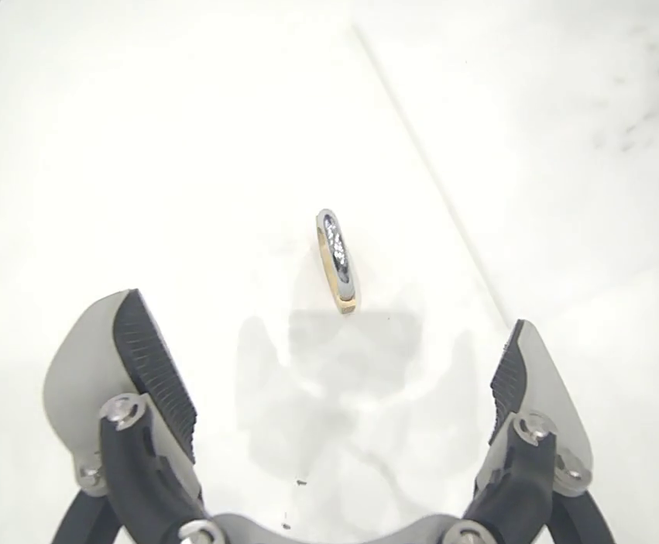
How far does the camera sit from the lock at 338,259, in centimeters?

Approximately 17.0 centimeters

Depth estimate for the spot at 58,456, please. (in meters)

Approximately 0.188 meters

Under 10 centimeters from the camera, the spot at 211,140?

No

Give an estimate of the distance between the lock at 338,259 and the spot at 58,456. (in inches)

Approximately 7.2 inches

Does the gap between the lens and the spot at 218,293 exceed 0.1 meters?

Yes

